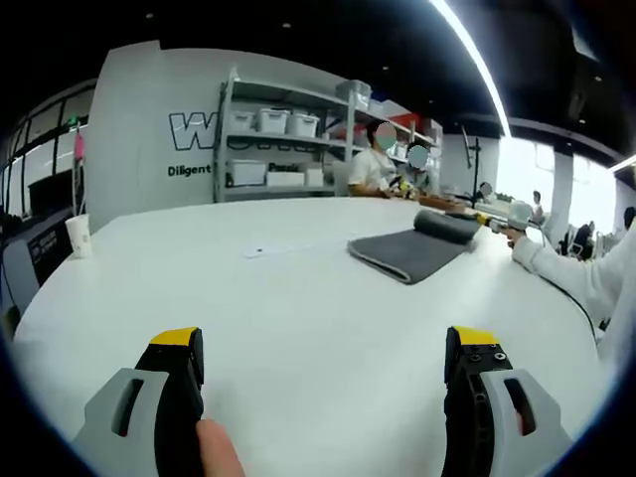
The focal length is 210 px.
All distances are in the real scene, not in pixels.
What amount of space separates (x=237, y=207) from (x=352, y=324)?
2.339 feet

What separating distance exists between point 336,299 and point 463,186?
604.5 cm

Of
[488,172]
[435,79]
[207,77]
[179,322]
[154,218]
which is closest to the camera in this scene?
[179,322]

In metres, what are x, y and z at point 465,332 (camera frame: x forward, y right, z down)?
(0.083, 0.074, 0.049)

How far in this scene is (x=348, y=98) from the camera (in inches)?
95.18

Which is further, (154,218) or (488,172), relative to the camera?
(488,172)

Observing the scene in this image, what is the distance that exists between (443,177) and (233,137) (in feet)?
17.86

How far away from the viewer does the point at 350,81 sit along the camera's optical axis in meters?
2.31

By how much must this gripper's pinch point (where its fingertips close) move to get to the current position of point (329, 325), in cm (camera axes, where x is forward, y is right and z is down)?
(7.3, 1.0, 3.7)

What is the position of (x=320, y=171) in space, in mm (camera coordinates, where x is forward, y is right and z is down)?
(2638, -22, -863)

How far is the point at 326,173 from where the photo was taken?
2770 mm

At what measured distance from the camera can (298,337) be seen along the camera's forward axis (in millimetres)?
178

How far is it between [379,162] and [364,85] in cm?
172.9

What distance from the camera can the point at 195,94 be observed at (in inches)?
66.38

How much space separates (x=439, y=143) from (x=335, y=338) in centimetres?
550.7

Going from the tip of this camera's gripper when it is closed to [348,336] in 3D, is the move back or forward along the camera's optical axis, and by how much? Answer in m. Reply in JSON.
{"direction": "forward", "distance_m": 0.059}

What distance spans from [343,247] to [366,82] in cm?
380.8

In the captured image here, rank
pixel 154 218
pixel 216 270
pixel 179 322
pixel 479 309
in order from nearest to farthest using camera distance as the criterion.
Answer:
pixel 179 322 < pixel 479 309 < pixel 216 270 < pixel 154 218

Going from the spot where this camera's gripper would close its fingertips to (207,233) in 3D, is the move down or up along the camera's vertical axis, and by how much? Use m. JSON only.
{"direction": "up", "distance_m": 0.063}

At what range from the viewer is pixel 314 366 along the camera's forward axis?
147mm

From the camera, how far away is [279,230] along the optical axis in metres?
0.51

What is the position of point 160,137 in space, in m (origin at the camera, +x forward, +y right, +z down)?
(1.624, -1.798, -1.117)

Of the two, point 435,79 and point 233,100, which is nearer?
point 233,100

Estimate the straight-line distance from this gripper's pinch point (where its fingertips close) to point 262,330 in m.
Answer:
0.09

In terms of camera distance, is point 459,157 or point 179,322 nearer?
point 179,322

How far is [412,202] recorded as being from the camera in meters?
1.37

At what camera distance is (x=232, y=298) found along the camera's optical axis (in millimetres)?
224
